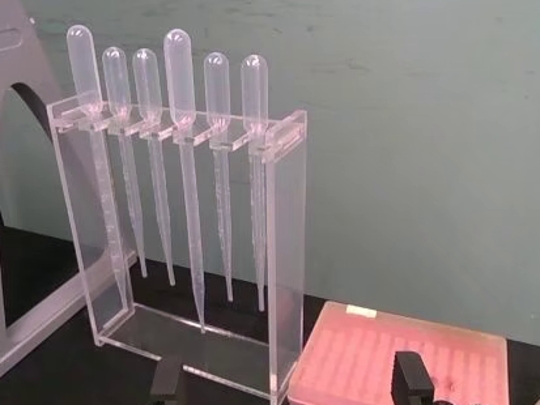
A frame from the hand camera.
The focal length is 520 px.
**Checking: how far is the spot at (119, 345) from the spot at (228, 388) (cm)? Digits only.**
10

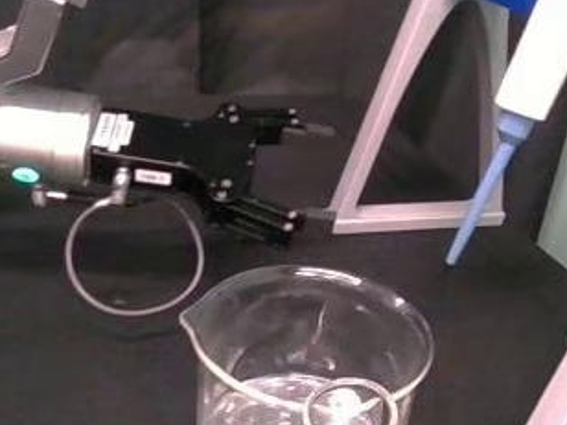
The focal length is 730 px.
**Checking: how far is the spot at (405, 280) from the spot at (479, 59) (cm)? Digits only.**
19

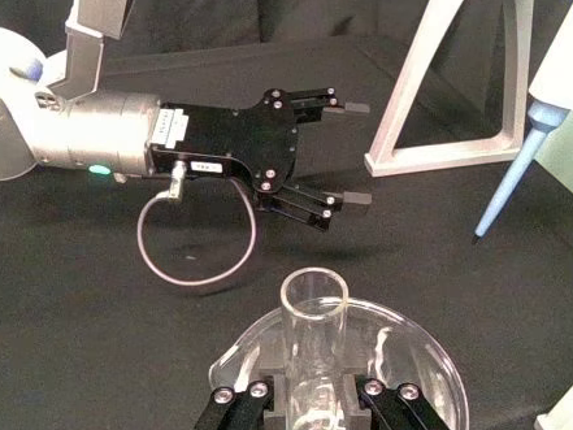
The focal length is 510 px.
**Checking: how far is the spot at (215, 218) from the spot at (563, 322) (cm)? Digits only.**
28

